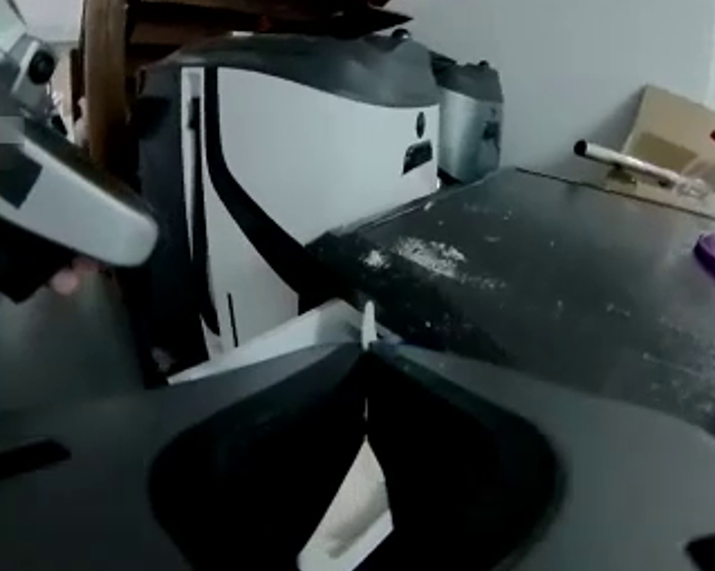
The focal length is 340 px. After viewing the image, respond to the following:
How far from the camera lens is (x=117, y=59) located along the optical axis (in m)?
0.961

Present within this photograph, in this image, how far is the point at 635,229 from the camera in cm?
36.3

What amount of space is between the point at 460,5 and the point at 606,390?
5.689ft

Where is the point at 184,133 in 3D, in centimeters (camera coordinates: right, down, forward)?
(-33.5, -27.2, 56.1)

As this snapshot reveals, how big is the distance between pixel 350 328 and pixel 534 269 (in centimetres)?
17.4

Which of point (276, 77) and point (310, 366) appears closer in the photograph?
point (310, 366)

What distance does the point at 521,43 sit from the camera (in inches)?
44.75

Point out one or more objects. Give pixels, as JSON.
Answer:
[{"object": "scoop", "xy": [364, 316]}]

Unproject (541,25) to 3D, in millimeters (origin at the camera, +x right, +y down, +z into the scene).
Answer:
(802, -1053, 1042)

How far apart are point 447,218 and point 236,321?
499 millimetres

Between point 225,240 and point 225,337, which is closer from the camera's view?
point 225,240

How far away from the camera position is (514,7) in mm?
1063

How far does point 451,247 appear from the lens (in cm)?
31.0

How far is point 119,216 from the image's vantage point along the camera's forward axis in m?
0.116

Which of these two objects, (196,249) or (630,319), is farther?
(196,249)

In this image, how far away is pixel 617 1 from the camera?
80.8cm

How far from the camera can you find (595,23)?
91.2 centimetres

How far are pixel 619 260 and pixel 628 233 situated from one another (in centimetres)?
9.9
